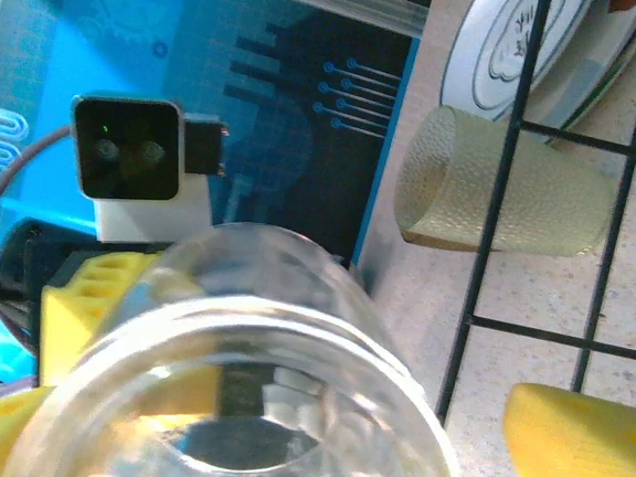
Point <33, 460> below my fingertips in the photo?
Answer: Yes.
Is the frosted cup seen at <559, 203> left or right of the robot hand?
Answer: I'm going with right.
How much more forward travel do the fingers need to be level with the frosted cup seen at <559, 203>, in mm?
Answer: The frosted cup seen at <559, 203> is 166 mm ahead.
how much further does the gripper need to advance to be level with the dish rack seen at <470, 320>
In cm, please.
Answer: Approx. 7.7 cm.
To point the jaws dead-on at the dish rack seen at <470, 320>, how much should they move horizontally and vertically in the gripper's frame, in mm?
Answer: The sideways and vertical offset from the gripper's axis to the dish rack seen at <470, 320> is 75 mm to the right and 33 mm down.
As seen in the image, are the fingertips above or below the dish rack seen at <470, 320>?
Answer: The fingertips appear below the dish rack seen at <470, 320> in the image.
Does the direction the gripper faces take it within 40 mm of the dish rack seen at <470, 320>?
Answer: No
